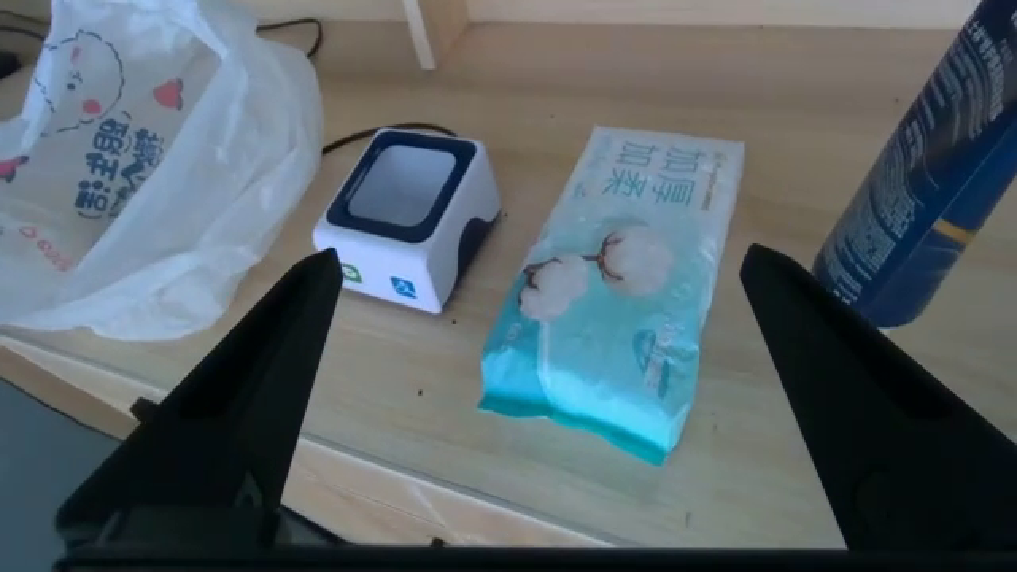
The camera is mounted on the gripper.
> To get to the tissue pack, does the bag @ (164,54) need to travel up or down in the frame?
down
> For grasp planning: is the width of the tissue pack more than 50 mm? Return a boolean.
true
> which way must the bag @ (164,54) travel sideways to end up centred in the photo?
right
> To bring the bag @ (164,54) to the tissue pack, should the robot move it toward the left or the right side of the image?
right
> Which way does the tissue pack need to move relative to the camera to reach the bag @ (164,54), farther or closer?
farther
